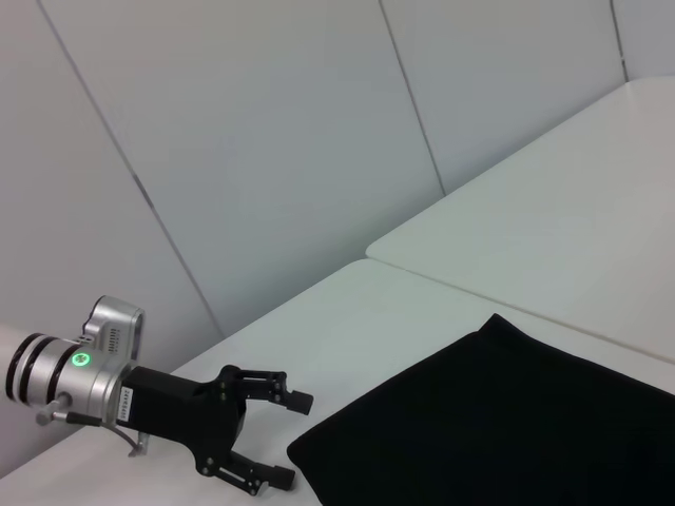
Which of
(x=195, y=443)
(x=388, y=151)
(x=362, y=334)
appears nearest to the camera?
(x=195, y=443)

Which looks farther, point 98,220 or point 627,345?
point 98,220

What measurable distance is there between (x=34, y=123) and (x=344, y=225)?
41.4cm

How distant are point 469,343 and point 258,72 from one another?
44.7cm

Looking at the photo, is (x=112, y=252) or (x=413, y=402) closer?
(x=413, y=402)

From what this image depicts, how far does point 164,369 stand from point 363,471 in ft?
1.417

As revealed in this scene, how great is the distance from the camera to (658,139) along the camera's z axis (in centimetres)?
83.2

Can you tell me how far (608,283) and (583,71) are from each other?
0.552 metres

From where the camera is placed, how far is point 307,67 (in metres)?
0.843

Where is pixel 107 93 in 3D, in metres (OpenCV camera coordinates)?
(-0.275, -0.189, 0.751)

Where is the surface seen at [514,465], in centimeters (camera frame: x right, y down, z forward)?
(11.9, 14.6, 44.8)

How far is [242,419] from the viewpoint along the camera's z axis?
0.524m

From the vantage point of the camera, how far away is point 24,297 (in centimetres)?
76.0

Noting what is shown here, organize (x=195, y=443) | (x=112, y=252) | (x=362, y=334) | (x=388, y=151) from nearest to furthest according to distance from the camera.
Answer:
1. (x=195, y=443)
2. (x=362, y=334)
3. (x=112, y=252)
4. (x=388, y=151)

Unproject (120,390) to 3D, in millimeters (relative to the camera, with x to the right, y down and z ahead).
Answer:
(-175, 106, 507)

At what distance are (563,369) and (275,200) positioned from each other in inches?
18.66

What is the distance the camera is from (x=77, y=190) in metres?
0.761

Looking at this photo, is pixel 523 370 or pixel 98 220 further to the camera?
pixel 98 220

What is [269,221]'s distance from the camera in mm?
874

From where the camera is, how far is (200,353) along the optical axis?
2.857 ft

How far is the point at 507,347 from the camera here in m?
0.568

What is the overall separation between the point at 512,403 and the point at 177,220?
49.5 centimetres

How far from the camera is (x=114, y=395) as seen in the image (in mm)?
501
